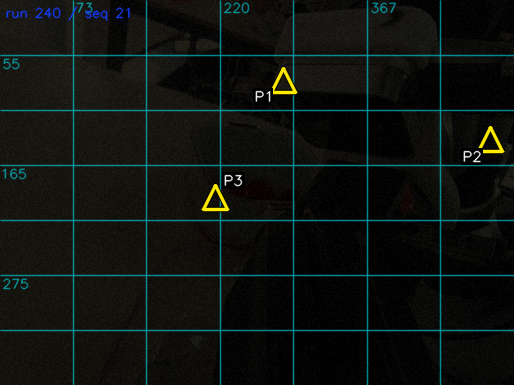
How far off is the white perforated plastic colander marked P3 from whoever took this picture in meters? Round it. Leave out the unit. 0.34
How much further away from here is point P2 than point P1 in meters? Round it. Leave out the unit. 0.12
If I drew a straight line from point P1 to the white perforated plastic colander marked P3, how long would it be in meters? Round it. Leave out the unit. 0.24
